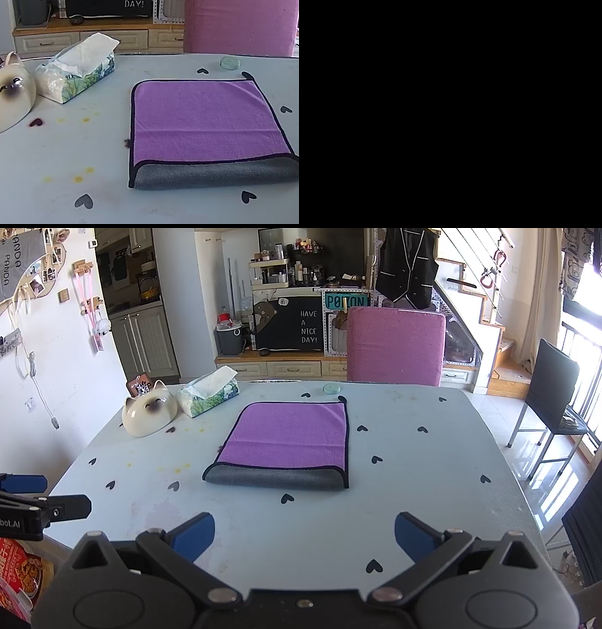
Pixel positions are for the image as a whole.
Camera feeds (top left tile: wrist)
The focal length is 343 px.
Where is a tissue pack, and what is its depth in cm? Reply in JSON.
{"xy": [76, 73], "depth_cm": 65.1}
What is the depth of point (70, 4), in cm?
212.8
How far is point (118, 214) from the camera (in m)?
0.48
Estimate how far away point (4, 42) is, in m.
2.12
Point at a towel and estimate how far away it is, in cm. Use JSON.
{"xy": [209, 134], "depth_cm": 62.9}
